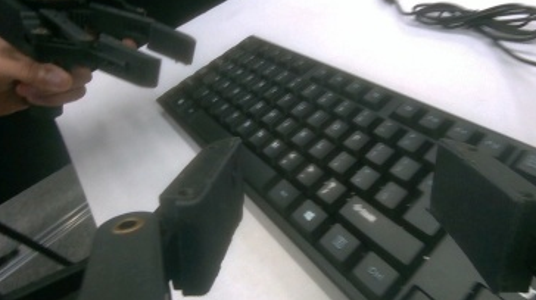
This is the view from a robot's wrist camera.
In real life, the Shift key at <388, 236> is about 4.4 centimeters long.
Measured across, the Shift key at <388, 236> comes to 1.5 centimeters.
